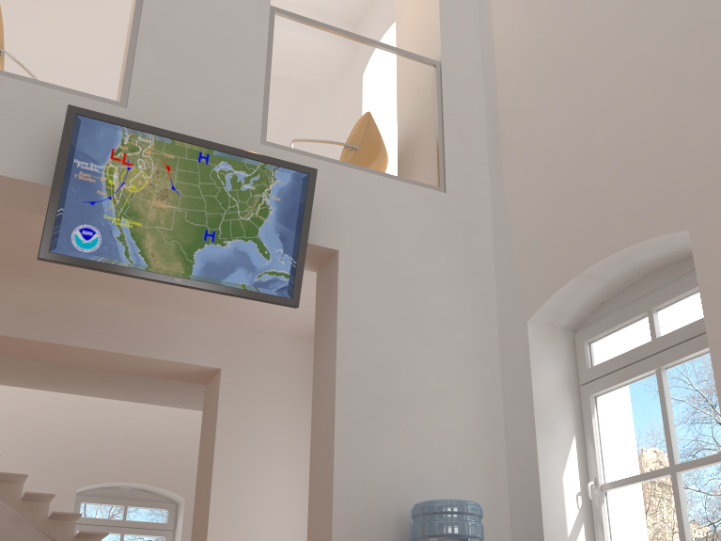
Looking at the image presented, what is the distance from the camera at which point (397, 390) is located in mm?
4812

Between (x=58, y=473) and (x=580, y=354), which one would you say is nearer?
(x=580, y=354)

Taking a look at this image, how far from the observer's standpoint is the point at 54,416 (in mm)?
10089

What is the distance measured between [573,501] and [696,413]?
7.43ft

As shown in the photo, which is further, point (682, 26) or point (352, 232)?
point (352, 232)

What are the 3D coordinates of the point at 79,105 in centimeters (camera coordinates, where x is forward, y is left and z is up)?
(465, 156, 91)

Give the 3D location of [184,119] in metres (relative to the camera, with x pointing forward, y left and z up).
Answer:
(4.91, 1.03, 0.89)

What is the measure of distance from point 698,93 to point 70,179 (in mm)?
3164

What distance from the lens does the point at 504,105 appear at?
19.0 ft

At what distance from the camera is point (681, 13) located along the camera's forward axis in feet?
14.2

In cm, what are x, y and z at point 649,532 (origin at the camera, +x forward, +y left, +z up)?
(663, -231, -209)

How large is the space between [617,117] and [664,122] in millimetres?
396

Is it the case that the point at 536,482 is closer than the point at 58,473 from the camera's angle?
Yes

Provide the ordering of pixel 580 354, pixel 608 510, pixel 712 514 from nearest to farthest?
pixel 608 510 → pixel 580 354 → pixel 712 514

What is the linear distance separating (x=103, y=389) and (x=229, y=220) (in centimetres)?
501

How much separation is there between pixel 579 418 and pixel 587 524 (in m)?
0.61

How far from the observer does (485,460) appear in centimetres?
489

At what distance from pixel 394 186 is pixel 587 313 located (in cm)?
145

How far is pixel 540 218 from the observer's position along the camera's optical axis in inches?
202

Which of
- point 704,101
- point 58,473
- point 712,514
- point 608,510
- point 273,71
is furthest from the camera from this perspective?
point 58,473

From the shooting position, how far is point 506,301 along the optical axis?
17.4ft

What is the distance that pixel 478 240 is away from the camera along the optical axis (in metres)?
5.53

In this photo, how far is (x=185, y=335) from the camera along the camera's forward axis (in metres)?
7.00
